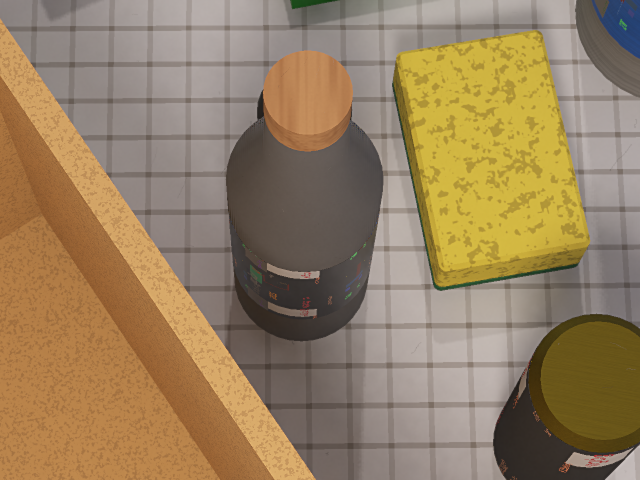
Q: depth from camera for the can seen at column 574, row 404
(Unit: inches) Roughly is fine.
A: approximately 28 inches
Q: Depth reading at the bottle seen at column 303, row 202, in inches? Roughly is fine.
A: approximately 27 inches
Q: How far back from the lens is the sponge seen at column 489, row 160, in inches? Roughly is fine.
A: approximately 33 inches
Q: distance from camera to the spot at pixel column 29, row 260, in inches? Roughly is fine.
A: approximately 34 inches
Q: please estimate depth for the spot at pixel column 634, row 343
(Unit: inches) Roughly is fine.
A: approximately 28 inches
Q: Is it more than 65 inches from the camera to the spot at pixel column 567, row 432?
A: no
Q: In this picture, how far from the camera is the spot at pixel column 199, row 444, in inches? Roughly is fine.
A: approximately 32 inches
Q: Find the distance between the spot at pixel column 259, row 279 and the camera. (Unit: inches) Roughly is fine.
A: approximately 31 inches
